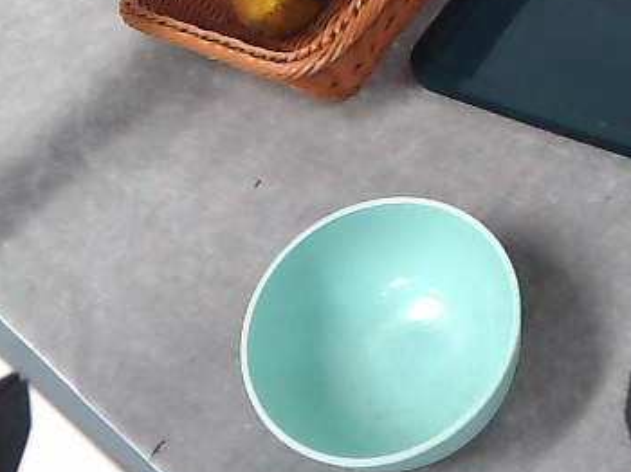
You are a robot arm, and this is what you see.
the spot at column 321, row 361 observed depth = 381 millimetres.
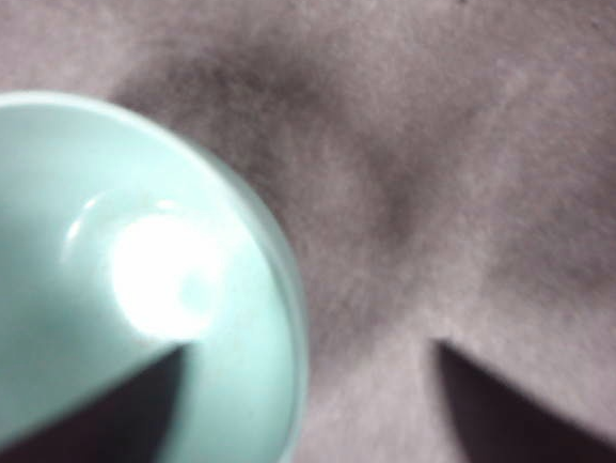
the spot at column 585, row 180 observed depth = 134 millimetres.
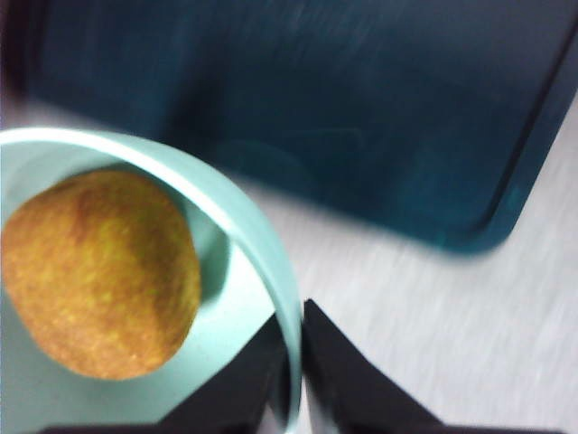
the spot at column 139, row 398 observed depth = 144 millimetres.
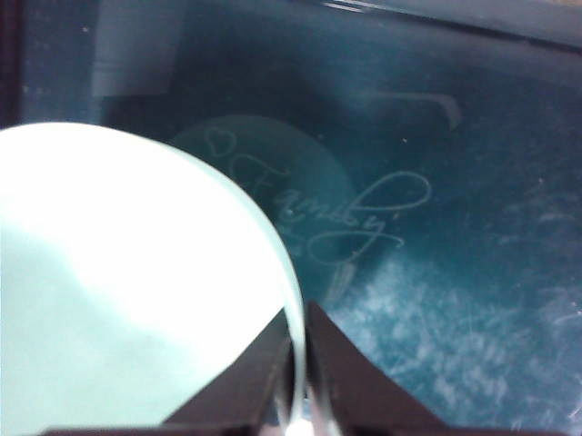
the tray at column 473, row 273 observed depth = 140 millimetres.
